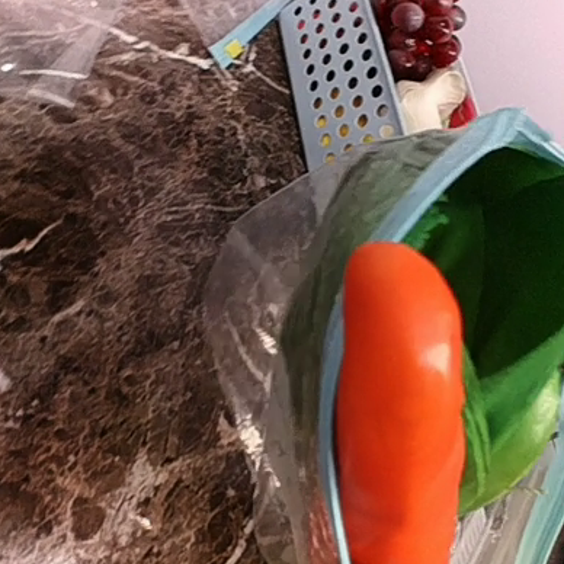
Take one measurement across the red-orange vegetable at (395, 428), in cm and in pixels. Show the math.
Real size ≈ 2.0 cm
Opposite edges: (337, 428), (462, 428)
Size in the image = 462 - 337 = 125 px
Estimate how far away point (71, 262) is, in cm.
18.4
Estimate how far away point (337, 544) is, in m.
0.085
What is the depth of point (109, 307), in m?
0.196
